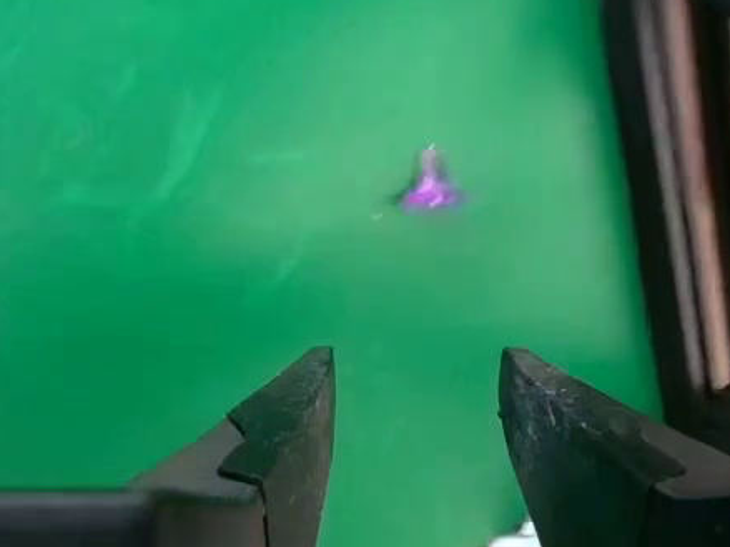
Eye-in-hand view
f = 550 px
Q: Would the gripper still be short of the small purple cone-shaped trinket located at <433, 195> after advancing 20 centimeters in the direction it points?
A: No
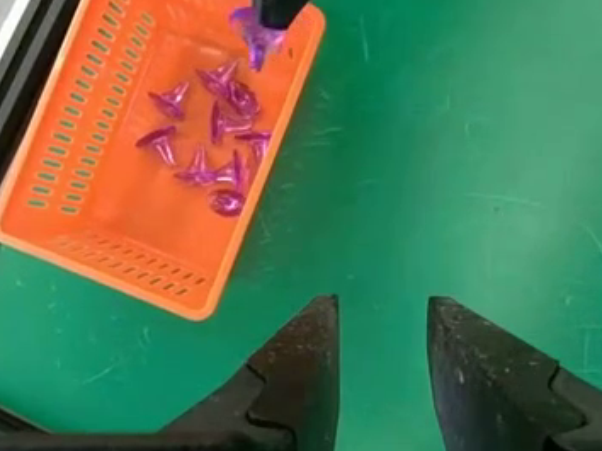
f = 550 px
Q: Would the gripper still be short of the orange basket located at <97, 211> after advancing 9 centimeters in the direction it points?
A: Yes
